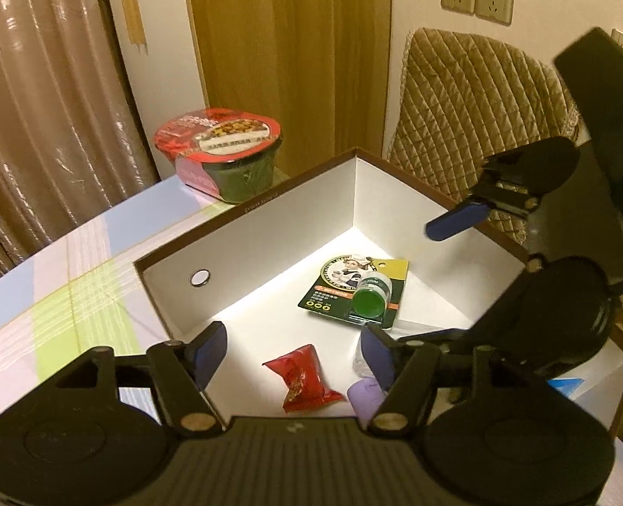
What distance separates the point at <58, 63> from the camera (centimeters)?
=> That's 75.6cm.
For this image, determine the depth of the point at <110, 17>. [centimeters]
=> It's roughly 76.6cm from the lens.
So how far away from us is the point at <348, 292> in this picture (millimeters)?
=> I'd estimate 319mm.
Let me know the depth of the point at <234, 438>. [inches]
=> The camera is 2.2in from the point at <234, 438>.
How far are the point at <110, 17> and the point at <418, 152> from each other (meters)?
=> About 1.128m.
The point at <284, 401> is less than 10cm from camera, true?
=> no
